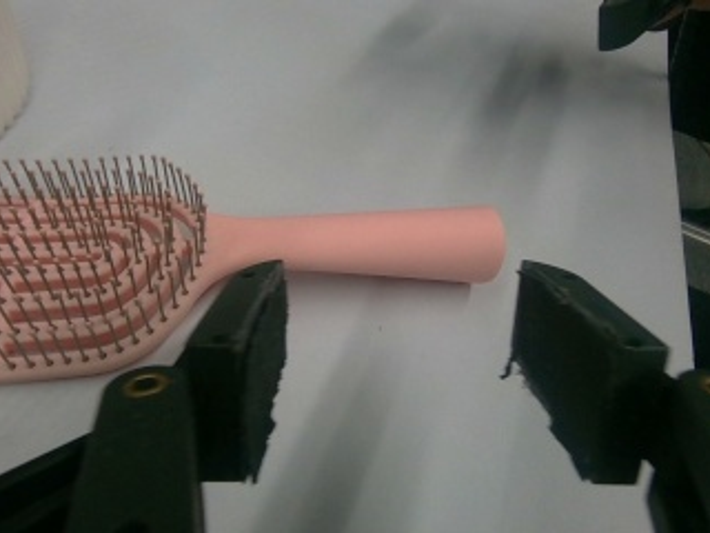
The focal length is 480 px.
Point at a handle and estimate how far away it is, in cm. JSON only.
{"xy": [442, 245], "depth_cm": 17.4}
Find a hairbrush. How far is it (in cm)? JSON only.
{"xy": [54, 272], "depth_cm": 15.2}
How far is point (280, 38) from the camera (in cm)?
28.7
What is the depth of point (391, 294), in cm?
18.8
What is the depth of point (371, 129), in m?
0.25
